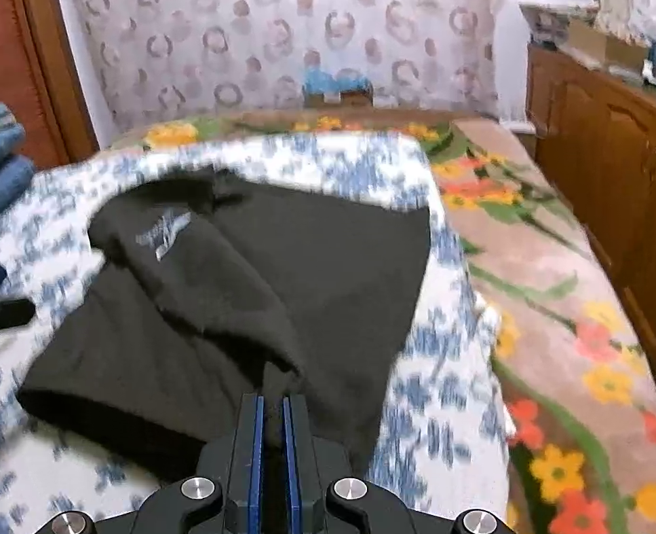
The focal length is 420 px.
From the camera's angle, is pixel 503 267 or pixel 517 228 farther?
pixel 517 228

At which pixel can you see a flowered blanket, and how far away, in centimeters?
(547, 313), 63.3 centimeters

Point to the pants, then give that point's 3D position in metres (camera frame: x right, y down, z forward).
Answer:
(248, 286), at (-0.038, 0.009, 0.199)

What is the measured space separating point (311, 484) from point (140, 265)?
18.1cm

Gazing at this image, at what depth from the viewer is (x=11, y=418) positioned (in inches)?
7.41

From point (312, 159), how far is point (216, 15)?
6.301 feet

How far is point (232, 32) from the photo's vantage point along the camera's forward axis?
1.905m

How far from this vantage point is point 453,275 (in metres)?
0.279

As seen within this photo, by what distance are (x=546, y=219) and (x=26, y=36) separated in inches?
64.75

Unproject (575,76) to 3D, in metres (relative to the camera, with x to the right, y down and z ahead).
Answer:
(1.062, -0.809, 1.429)

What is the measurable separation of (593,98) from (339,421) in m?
1.735

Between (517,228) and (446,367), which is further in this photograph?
(517,228)

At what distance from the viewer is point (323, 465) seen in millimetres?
82

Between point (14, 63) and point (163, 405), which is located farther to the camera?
point (14, 63)

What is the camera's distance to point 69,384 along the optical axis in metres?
0.160

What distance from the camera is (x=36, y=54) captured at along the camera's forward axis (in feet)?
3.550

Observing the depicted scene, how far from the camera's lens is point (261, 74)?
2.035 metres

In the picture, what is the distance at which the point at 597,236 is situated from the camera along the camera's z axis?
55.69 inches

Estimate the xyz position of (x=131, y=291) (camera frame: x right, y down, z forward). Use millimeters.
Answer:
(-106, 12, 212)
